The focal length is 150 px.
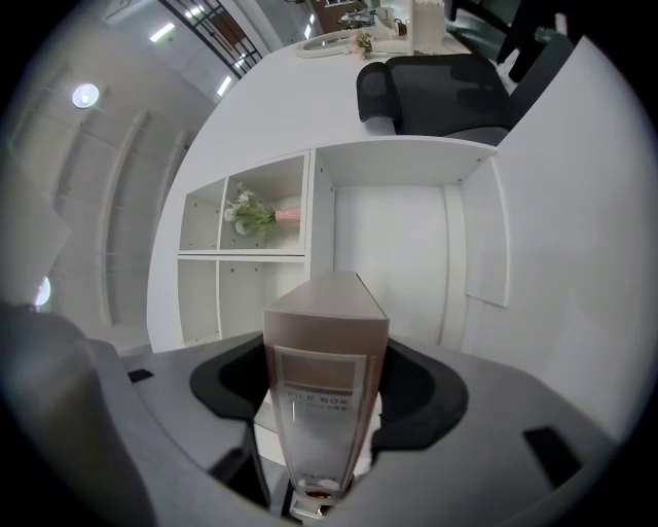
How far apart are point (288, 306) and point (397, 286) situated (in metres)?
0.534

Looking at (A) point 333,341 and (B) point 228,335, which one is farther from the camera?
(B) point 228,335

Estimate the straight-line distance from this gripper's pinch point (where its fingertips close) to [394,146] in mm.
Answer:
450

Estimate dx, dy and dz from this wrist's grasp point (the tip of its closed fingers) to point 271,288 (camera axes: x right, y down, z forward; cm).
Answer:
(-24.0, 7.2, 55.8)

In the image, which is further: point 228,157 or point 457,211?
point 228,157

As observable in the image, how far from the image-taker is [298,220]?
0.474m

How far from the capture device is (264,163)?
40.5 cm

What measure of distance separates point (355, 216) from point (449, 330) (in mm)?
559

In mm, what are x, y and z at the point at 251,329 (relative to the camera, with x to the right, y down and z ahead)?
(-320, 291, 584)

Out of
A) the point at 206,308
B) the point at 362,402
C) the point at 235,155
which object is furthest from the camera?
the point at 235,155

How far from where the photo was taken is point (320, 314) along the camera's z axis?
6.7 cm

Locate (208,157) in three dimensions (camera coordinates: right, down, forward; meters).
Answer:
(-0.853, -0.733, 0.828)

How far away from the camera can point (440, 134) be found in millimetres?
399

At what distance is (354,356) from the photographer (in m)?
0.064

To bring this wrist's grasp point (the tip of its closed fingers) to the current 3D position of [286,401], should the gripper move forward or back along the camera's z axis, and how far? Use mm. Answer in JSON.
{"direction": "back", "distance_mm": 39}

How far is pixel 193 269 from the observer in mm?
601

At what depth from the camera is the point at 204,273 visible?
2.148ft

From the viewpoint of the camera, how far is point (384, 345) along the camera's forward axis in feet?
0.208

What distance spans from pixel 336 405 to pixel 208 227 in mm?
882

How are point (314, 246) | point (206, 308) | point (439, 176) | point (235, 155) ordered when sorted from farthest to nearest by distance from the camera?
point (235, 155) → point (206, 308) → point (439, 176) → point (314, 246)

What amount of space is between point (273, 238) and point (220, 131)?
1.047 m

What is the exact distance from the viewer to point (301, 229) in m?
0.365

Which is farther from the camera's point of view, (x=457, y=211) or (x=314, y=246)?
(x=457, y=211)

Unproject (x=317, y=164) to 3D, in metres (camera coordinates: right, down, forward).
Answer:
(-0.028, -0.259, 0.379)

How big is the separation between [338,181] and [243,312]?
620 millimetres

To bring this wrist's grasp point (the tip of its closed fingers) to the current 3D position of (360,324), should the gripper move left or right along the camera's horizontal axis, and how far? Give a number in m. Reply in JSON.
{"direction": "right", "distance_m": 0.021}

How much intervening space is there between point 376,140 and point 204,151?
1.316 metres
